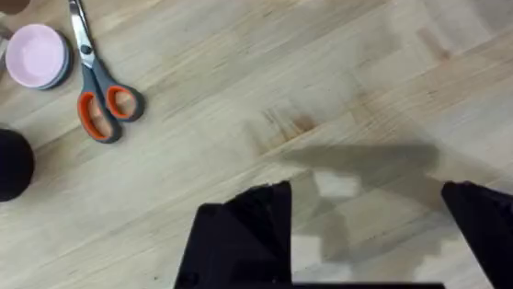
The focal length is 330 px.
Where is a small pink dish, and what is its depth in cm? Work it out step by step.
Pixel: (37, 56)
Edges: (38, 24), (38, 89)
Size in pixels = 89 − 24 = 65 px
Real size ≈ 8.2 cm
Depth = focal length × real size ÷ size in pixels = 330 × 8.2 ÷ 65 = 41.6 cm
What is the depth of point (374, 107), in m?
0.374
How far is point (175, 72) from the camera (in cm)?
40.7
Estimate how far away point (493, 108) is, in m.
0.358
